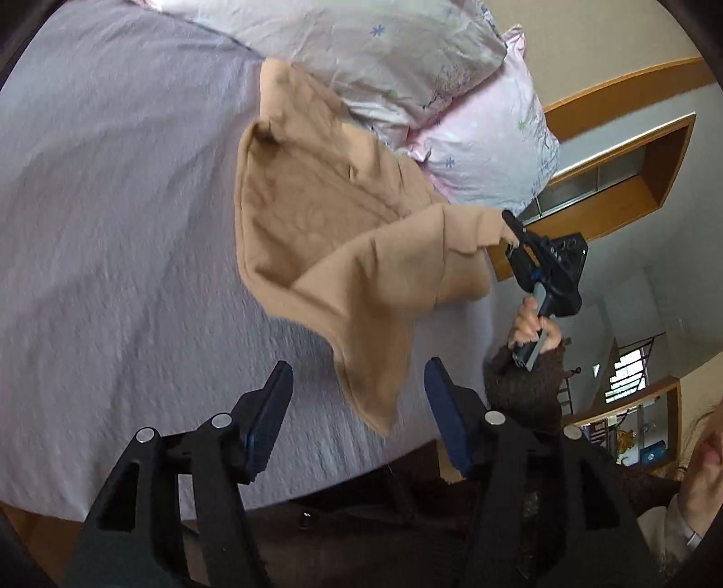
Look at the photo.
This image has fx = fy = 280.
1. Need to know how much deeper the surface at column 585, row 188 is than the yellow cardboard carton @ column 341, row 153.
The camera can't see the yellow cardboard carton from here.
